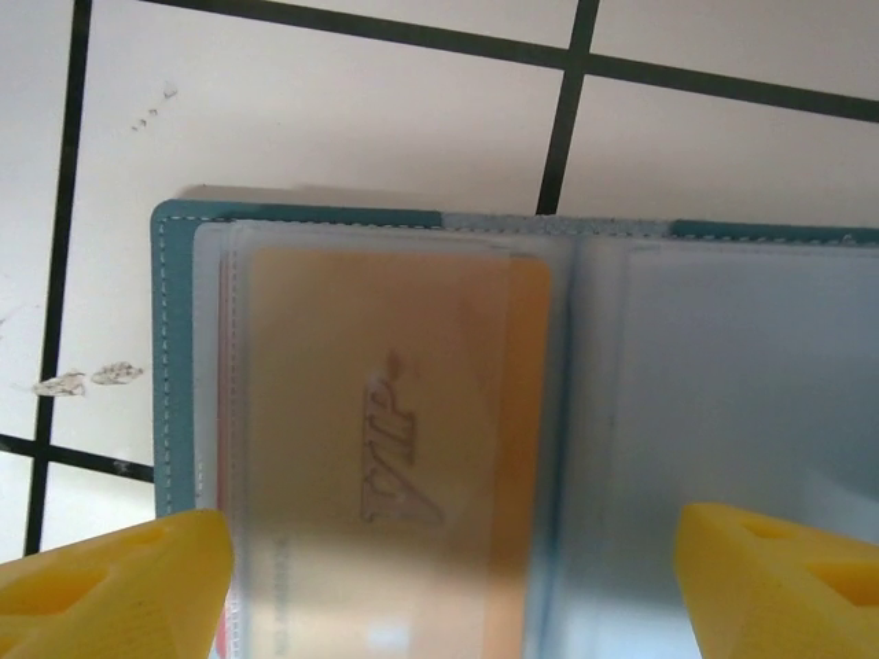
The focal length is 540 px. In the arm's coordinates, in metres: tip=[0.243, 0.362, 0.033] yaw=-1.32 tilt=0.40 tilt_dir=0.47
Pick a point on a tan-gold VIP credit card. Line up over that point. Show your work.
Tan-gold VIP credit card: pixel (392, 453)
Spot straight below the gripper: (454, 514)
Offset right in the image ≈ -0.011 m
Offset up in the image ≈ 0.012 m
Image right, in the arm's axes = (cos(yaw), sin(yaw)) = (cos(-1.32), sin(-1.32)) = (0.248, -0.969)
Image up, in the arm's axes = (-sin(yaw), cos(yaw)) = (0.969, 0.248)
Move = offset right × image right + offset up × image up = -0.011 × (0.248, -0.969) + 0.012 × (0.969, 0.248) = (0.009, 0.014) m
Target = tip + move = (0.243, 0.362) + (0.009, 0.014) = (0.252, 0.376) m
Length of the move = √(0.009² + 0.014²) = 0.017 m
Lined up already (within 0.02 m)? 0.017 < 0.02, so yes
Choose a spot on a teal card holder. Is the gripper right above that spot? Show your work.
Teal card holder: pixel (168, 412)
Spot straight below the gripper: (454, 514)
Offset right in the image ≈ -0.058 m
Offset up in the image ≈ 0.019 m
Image right, in the arm's axes = (cos(yaw), sin(yaw)) = (cos(-1.32), sin(-1.32)) = (0.248, -0.969)
Image up, in the arm's axes = (-sin(yaw), cos(yaw)) = (0.969, 0.248)
Move = offset right × image right + offset up × image up = -0.058 × (0.248, -0.969) + 0.019 × (0.969, 0.248) = (0.004, 0.061) m
Target = tip + move = (0.243, 0.362) + (0.004, 0.061) = (0.247, 0.423) m
Length of the move = √(0.004² + 0.061²) = 0.061 m
Lined up (within 0.02 m)? 0.061 ≥ 0.02, so no
